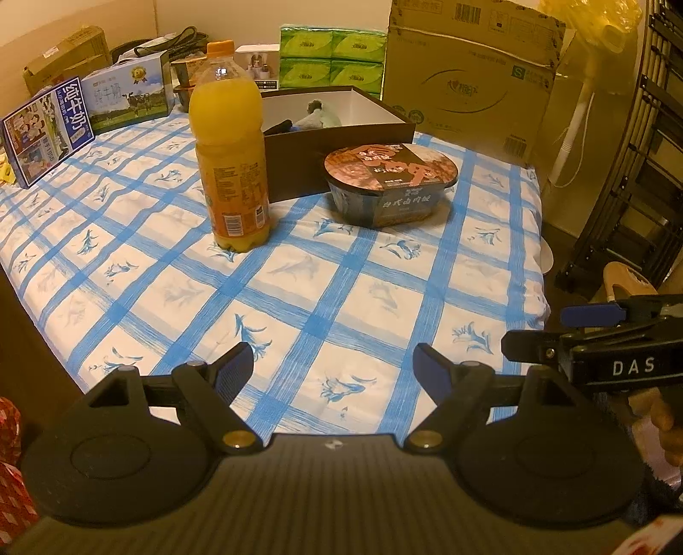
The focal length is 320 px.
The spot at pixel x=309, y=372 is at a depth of 31 centimetres.
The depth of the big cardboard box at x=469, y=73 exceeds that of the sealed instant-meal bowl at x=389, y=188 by 17 centimetres.
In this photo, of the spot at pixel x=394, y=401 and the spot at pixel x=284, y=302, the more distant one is the spot at pixel x=284, y=302.
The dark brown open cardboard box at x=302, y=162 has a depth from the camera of 47 centimetres.
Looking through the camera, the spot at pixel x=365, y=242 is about 45 centimetres away.
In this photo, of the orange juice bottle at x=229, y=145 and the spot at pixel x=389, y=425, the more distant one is the orange juice bottle at x=229, y=145.
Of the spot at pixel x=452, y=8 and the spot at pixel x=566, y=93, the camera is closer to the spot at pixel x=452, y=8.
